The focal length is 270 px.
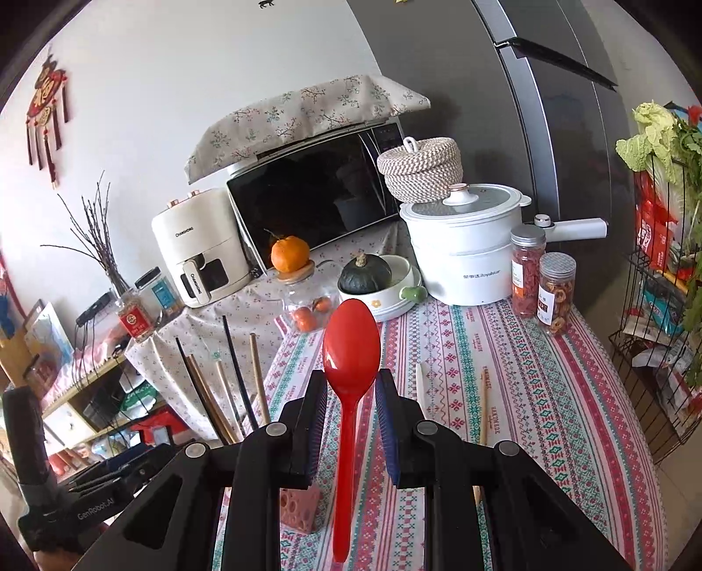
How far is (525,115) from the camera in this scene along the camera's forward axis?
37.1 cm

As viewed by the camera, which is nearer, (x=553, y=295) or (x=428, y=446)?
(x=428, y=446)

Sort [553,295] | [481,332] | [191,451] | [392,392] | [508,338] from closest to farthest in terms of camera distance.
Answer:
[191,451], [392,392], [553,295], [508,338], [481,332]

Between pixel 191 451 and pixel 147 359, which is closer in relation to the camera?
pixel 191 451

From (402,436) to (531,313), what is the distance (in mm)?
413

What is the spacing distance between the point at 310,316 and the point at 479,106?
65.3 cm

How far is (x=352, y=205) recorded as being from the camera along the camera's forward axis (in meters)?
0.635

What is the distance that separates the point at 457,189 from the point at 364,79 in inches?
14.77

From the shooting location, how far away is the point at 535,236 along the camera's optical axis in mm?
312

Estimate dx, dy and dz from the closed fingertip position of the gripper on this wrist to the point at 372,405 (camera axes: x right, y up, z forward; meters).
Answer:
(0.026, -0.100, 0.237)

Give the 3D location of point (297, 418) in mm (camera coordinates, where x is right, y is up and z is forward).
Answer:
(-19, -37, 85)

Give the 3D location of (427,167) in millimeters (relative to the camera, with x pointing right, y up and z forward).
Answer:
(126, 240, 402)

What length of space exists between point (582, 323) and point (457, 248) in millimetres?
250

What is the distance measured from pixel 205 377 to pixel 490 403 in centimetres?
73.9

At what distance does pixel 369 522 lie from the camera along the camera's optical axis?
225mm

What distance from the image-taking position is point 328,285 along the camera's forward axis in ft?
1.873

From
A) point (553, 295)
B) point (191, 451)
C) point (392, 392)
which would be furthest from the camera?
point (553, 295)

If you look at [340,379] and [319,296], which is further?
[319,296]

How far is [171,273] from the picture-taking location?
2.027 ft

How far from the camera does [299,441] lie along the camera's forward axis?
0.074 m

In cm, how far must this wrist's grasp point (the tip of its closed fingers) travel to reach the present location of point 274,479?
7.3

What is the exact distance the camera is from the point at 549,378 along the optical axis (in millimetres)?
284

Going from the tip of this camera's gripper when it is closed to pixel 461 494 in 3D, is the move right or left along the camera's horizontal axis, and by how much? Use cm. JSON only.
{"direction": "right", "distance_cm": 2.5}

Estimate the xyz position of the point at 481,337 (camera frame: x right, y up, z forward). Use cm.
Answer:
(20.5, -4.5, 39.7)

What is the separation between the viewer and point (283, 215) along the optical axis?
1.915ft

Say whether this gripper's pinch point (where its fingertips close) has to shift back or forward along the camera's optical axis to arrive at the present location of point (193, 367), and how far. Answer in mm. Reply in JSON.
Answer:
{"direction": "forward", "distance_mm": 117}

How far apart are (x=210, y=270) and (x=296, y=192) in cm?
29.5
